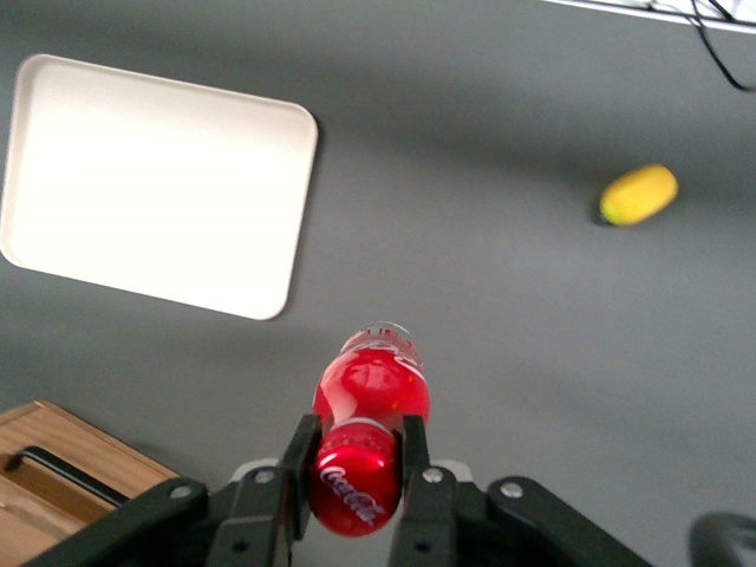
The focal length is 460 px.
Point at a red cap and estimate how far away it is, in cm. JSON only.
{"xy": [356, 487], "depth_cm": 13.1}
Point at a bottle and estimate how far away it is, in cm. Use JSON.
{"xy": [373, 386], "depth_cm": 18.3}
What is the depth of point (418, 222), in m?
0.558
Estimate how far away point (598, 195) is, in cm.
54.7
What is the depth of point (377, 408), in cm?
17.5
